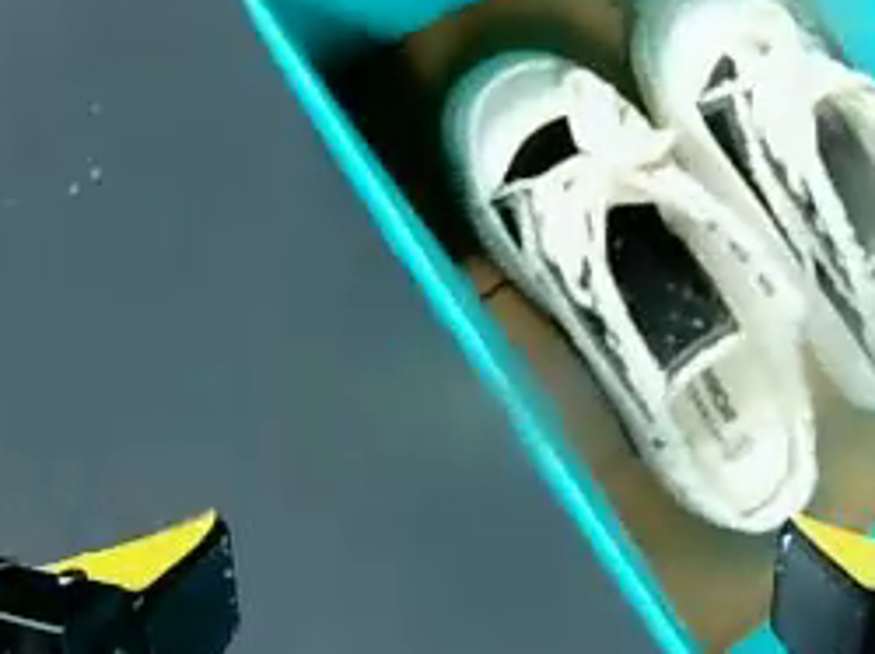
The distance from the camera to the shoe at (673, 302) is 312 millimetres.
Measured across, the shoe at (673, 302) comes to 87 millimetres.
